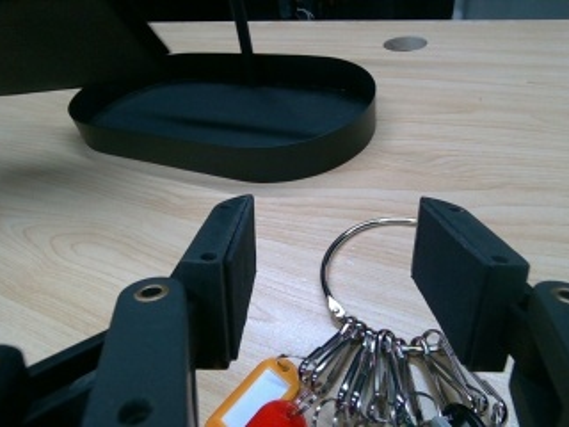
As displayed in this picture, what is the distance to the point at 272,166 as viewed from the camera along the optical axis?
0.26 meters

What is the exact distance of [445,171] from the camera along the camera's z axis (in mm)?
253

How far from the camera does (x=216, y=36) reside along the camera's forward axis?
55.7 centimetres

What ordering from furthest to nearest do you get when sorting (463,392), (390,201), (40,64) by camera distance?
1. (40,64)
2. (390,201)
3. (463,392)

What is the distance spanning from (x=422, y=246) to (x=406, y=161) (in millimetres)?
178

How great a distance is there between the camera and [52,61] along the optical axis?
27.8cm

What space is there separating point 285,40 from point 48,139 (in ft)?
1.00

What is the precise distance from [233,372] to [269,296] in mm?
43

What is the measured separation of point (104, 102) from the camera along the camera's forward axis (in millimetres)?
413

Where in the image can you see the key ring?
[370,267]

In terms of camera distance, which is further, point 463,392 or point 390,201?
point 390,201

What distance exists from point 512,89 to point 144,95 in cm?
36.7

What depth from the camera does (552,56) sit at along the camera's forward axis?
0.36m

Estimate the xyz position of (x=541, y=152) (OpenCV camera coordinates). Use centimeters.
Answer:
(17.5, -4.2, 25.3)

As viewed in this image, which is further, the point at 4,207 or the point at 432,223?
the point at 4,207

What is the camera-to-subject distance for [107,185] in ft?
1.01

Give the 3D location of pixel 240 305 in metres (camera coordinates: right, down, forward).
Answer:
(-0.009, 0.020, 0.086)

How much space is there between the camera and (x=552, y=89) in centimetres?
31.1
